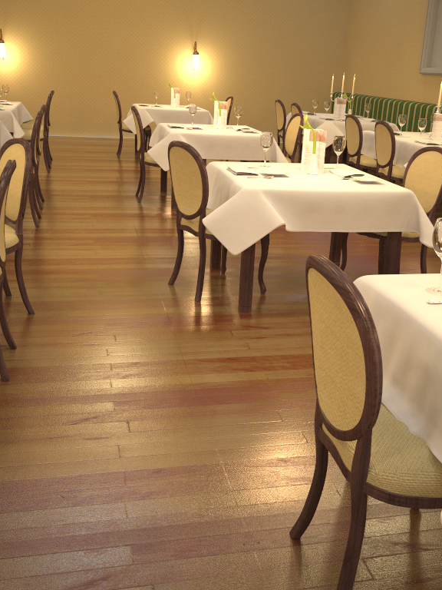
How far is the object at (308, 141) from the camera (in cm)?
433.9
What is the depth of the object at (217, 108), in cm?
713.2
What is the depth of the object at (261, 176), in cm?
413.4
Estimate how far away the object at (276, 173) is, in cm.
426.9
